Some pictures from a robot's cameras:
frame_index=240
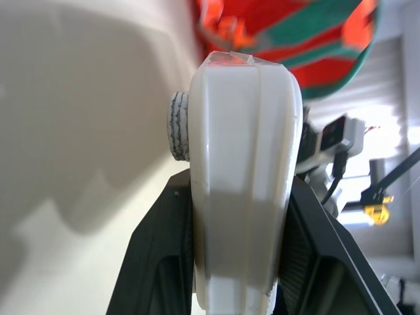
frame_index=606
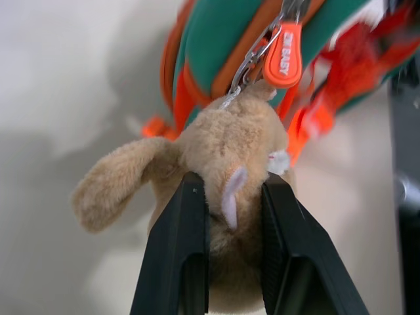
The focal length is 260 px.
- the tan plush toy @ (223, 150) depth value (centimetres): 8
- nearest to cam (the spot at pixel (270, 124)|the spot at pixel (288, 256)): spot at pixel (288, 256)
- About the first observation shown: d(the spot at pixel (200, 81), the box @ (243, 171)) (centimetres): 2
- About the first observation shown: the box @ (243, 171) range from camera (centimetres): 6
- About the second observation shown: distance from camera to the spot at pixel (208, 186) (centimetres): 7
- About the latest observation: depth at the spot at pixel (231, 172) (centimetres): 7
